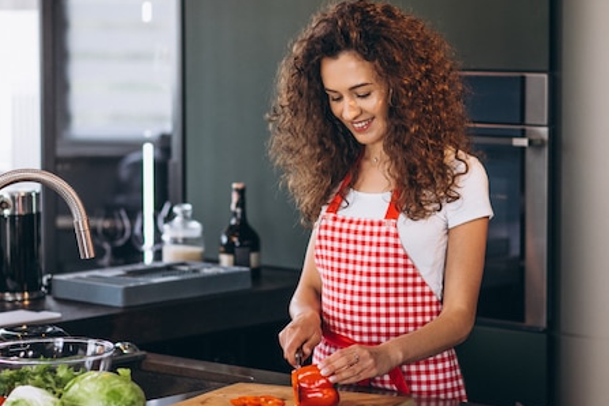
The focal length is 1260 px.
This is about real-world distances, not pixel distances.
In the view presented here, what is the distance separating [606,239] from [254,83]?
52.2 inches

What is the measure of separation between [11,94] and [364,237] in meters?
5.48

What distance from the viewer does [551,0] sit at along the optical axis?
3.42m

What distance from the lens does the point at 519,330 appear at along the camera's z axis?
357 centimetres

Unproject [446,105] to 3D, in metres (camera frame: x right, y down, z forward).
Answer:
(0.31, -0.21, 2.72)

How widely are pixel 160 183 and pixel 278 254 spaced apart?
1.55m

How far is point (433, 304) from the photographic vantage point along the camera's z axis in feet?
8.68

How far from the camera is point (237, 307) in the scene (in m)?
3.51

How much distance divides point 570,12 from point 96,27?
97.6 inches

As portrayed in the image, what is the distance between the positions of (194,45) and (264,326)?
1112 millimetres

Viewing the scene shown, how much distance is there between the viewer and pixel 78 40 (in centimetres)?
530

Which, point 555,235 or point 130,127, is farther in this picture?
point 130,127

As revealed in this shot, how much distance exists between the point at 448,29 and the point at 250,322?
3.35 ft

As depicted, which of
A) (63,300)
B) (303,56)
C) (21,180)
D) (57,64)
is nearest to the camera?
(21,180)

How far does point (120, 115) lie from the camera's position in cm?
555

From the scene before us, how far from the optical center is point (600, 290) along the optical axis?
12.0ft

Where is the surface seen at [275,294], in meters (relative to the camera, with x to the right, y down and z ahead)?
(-0.08, 0.27, 3.65)

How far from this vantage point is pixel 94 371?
6.72 ft

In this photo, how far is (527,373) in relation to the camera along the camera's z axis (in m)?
3.55

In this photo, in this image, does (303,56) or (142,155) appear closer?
(303,56)

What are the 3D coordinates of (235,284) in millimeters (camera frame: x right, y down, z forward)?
(-197, 230, 3555)

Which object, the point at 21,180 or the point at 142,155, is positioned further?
the point at 142,155

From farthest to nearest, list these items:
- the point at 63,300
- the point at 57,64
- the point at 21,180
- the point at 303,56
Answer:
1. the point at 57,64
2. the point at 63,300
3. the point at 303,56
4. the point at 21,180
